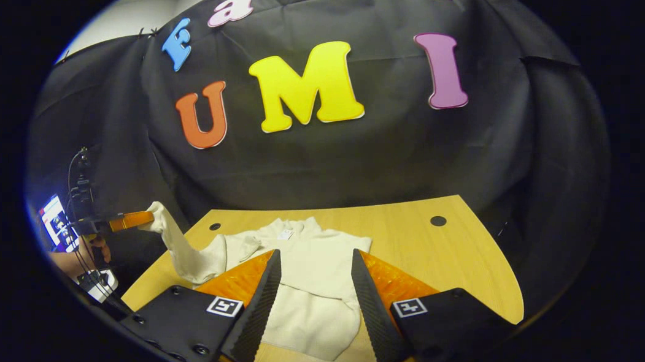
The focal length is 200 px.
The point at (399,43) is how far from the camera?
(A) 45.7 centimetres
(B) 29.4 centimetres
(A)
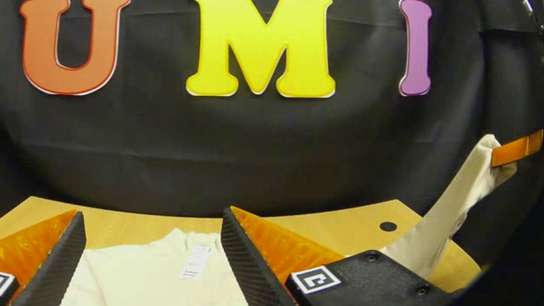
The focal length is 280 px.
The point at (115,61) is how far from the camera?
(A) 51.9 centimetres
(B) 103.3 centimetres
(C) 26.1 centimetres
(A)
